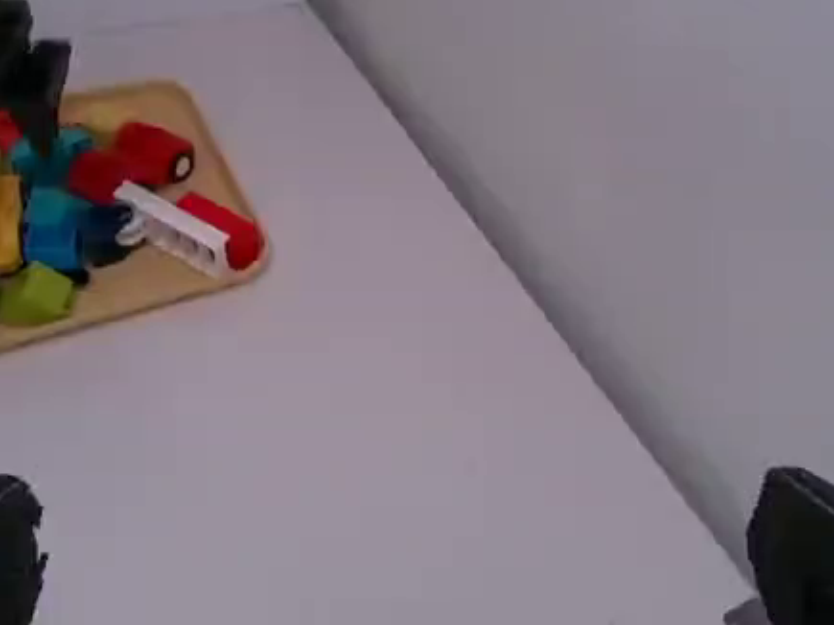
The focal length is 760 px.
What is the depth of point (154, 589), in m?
0.39
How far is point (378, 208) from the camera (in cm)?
62.5
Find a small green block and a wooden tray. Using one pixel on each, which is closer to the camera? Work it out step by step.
Small green block: at (39, 296), depth ≈ 48.5 cm
Wooden tray: at (146, 282), depth ≈ 53.6 cm
Depths: 48.5 < 53.6
Closer: small green block
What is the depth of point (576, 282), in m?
0.55
